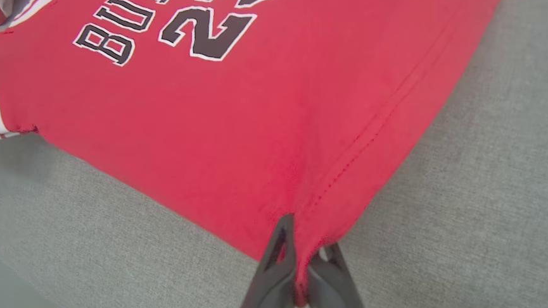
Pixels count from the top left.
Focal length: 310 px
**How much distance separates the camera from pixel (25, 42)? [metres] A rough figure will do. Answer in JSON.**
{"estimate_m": 0.29}

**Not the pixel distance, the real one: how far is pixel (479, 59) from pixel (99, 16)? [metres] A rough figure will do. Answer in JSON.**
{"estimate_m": 0.29}

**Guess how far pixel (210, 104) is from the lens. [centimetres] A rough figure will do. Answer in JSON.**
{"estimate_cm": 22}

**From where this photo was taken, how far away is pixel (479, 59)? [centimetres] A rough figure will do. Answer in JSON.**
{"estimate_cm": 18}

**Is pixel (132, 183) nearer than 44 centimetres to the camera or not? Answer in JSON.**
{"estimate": true}

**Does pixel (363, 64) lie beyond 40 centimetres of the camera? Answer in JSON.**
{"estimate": false}

